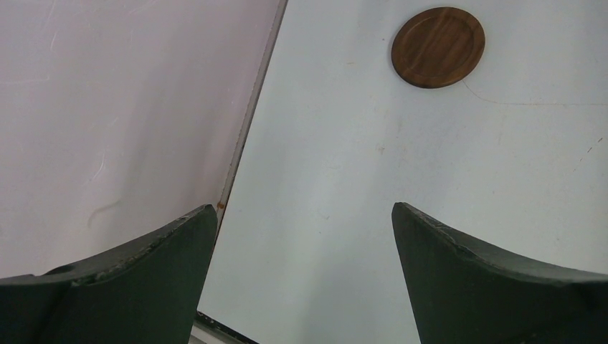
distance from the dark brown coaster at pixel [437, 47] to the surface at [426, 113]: 6.9 cm.
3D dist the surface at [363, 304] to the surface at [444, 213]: 11.9 cm.
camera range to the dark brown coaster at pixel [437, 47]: 31.4 cm.
